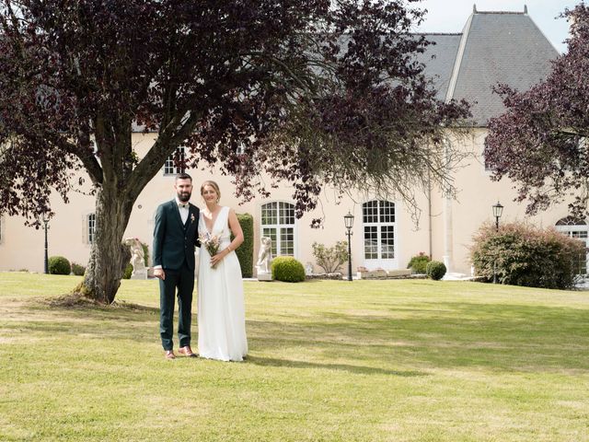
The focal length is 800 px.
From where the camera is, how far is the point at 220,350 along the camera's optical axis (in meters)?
7.50

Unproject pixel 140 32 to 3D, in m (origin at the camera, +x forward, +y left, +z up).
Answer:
(9.48, 1.83, 2.23)

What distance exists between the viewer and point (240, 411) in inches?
222

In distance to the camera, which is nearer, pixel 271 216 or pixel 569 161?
pixel 569 161

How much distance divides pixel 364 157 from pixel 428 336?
2584 millimetres

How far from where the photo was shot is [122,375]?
22.1 ft

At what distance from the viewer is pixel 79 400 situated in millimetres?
5789

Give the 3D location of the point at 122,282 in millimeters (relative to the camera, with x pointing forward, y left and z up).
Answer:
(20250, 4339, -1547)

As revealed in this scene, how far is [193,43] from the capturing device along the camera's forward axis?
33.8ft

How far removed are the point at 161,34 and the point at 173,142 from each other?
2.36 meters

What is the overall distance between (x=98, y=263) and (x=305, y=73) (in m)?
4.25

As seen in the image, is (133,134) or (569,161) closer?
(569,161)

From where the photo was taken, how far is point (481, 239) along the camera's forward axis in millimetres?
24875

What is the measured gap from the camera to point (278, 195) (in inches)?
1113

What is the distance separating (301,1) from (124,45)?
95.9 inches

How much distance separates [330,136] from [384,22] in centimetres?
172

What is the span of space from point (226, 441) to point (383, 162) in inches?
263

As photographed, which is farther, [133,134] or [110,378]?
[133,134]

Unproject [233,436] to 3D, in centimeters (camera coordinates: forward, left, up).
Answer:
(502, 38, -135)

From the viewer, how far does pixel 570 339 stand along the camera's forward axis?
426 inches

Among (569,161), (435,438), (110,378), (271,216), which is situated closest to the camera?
(435,438)

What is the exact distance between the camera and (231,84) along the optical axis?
35.0ft

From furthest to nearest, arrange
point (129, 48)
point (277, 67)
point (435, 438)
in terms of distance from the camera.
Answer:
point (277, 67) > point (129, 48) > point (435, 438)
